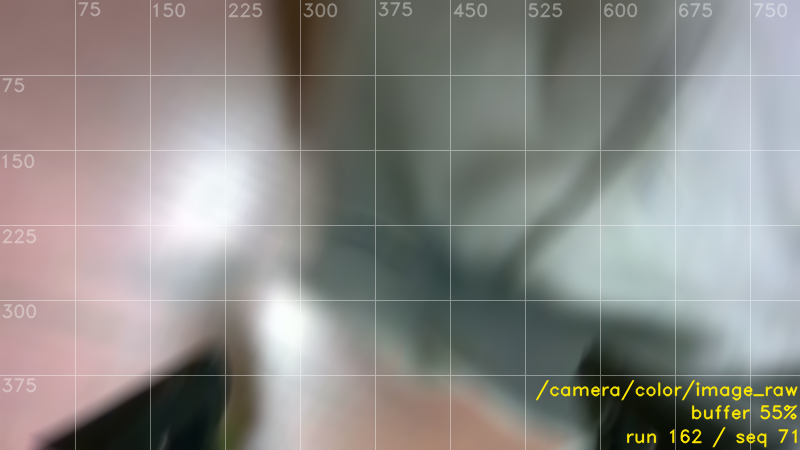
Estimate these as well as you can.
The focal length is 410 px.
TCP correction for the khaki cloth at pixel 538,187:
7 centimeters to the right, then 0 centimeters up
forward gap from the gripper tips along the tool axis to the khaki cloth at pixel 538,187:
12 centimeters
